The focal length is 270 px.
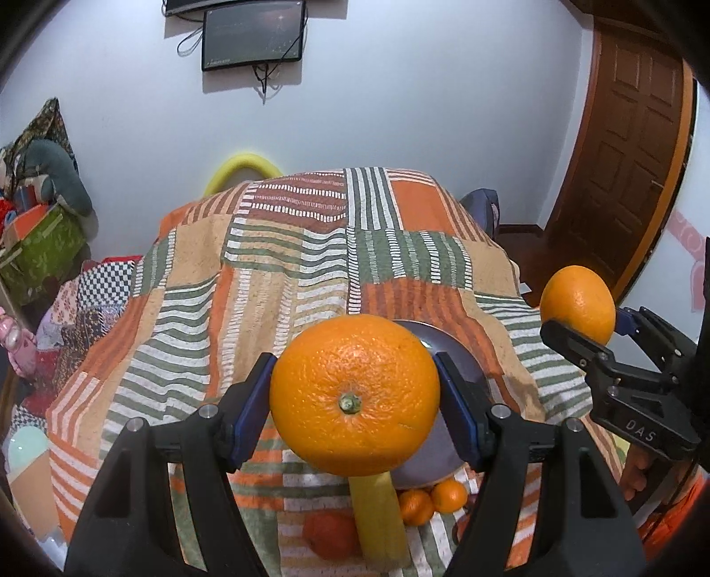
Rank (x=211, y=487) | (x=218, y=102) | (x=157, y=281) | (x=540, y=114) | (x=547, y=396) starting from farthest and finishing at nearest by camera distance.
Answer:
(x=540, y=114), (x=218, y=102), (x=157, y=281), (x=547, y=396), (x=211, y=487)

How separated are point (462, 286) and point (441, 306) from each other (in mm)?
65

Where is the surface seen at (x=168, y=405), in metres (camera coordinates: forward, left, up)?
(0.211, 0.193, -0.123)

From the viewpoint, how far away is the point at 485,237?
0.532 m

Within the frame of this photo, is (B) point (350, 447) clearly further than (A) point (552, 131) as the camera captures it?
No

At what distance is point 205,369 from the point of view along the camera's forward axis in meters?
0.272

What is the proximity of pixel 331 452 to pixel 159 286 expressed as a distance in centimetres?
41.2

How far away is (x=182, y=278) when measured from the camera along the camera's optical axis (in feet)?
1.181

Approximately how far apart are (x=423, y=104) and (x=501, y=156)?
630 mm

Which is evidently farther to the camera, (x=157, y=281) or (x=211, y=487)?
(x=157, y=281)

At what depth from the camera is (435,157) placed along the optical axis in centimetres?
125.4

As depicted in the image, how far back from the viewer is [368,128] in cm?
107.6

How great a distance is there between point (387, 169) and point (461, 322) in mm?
432

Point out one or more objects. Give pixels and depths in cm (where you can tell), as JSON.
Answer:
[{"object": "wooden door", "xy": [621, 147]}, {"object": "red fruit", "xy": [331, 535]}, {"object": "patchwork blanket", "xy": [284, 275], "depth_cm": 37.5}, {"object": "yellow banana", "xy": [377, 515], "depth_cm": 14.4}]

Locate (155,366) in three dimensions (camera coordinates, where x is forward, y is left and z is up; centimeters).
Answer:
(25.7, 24.5, -9.8)

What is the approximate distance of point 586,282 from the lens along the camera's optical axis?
130 millimetres

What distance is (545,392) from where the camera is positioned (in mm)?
256

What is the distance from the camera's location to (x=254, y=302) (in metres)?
0.326
